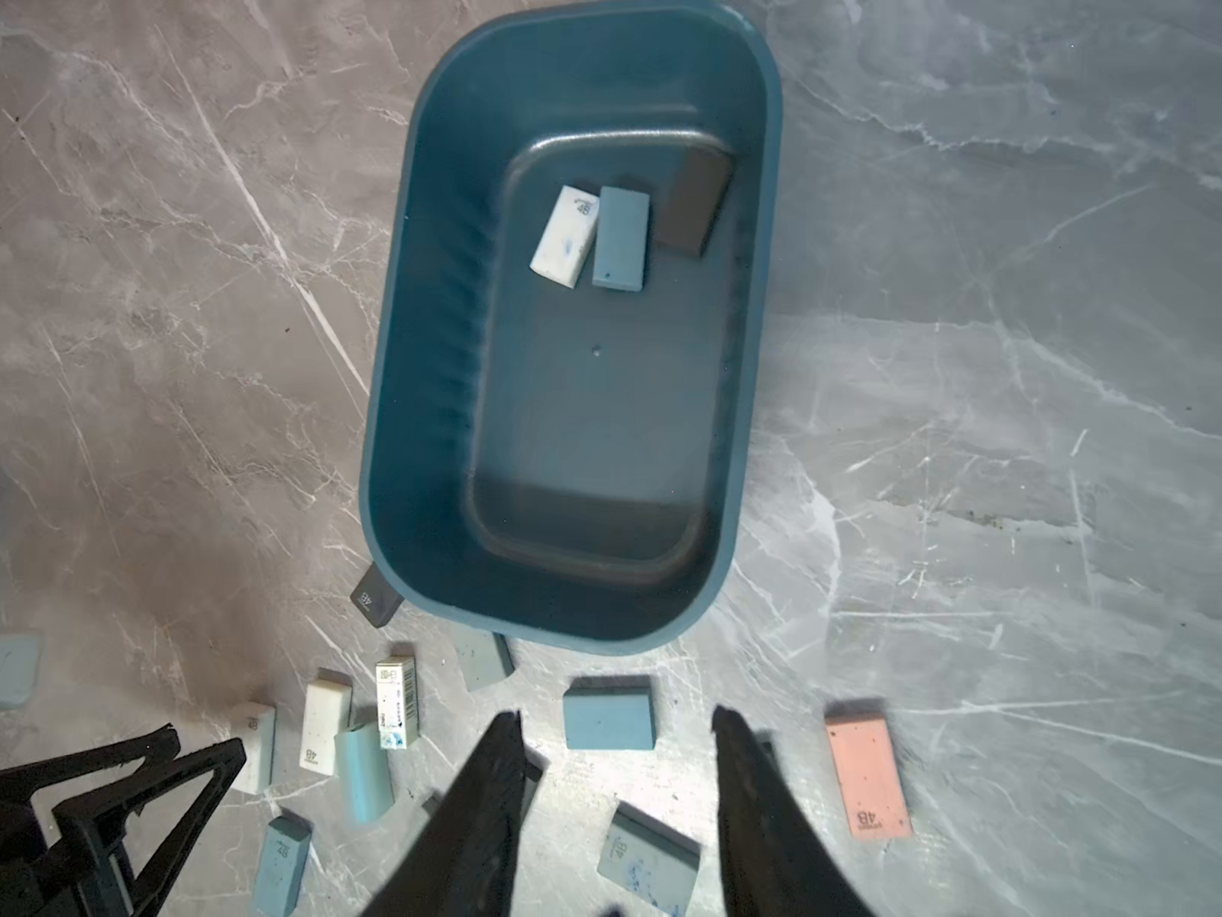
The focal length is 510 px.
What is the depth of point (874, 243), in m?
0.241
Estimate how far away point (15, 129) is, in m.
0.414
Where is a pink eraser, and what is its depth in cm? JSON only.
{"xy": [856, 733], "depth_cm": 22.3}
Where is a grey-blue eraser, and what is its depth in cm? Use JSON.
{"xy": [622, 205], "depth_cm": 25.9}
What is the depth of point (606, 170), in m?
0.273
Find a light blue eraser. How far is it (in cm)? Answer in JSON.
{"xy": [367, 791], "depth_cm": 27.9}
